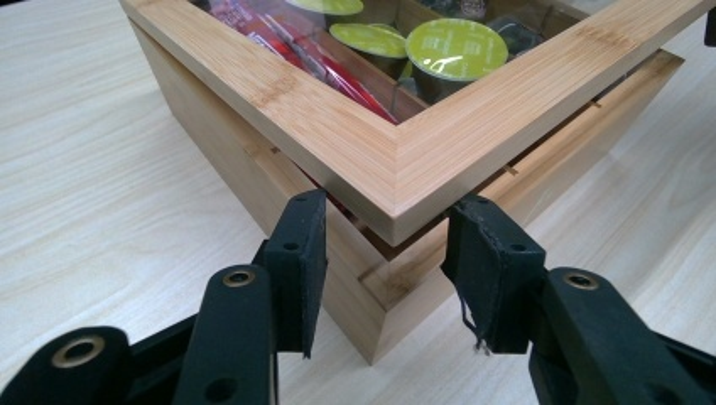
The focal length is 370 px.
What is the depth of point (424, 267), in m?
0.12
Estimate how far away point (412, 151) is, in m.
0.09
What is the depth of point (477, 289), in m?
0.08
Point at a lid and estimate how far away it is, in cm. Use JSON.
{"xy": [456, 48], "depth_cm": 19.0}
